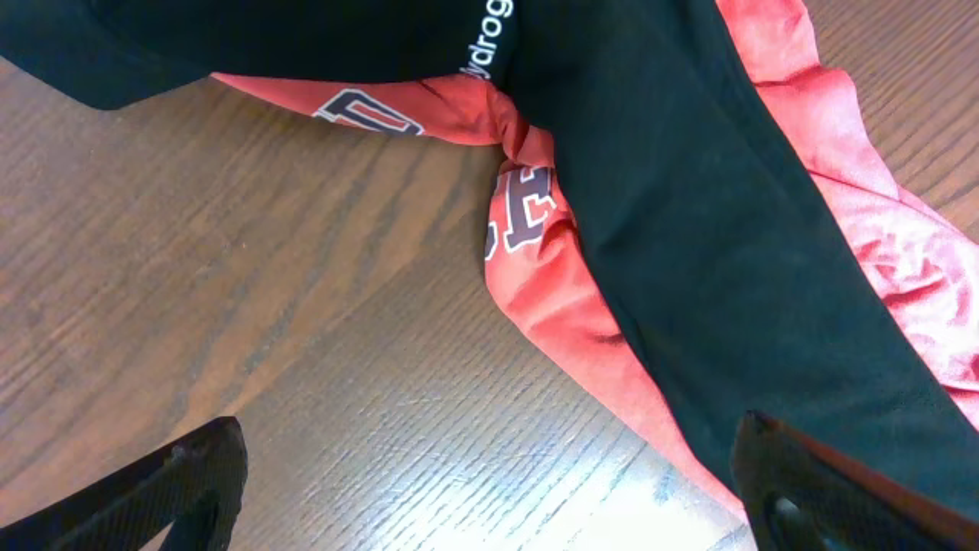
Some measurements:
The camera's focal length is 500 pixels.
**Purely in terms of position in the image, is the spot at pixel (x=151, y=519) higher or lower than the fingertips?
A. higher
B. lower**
B

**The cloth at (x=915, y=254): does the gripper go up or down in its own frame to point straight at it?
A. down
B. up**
A

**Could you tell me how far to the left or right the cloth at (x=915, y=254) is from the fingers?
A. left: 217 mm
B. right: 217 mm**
B

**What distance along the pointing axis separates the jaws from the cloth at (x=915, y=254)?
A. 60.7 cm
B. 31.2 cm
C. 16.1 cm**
C

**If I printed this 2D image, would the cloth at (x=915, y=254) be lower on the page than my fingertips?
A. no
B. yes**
A

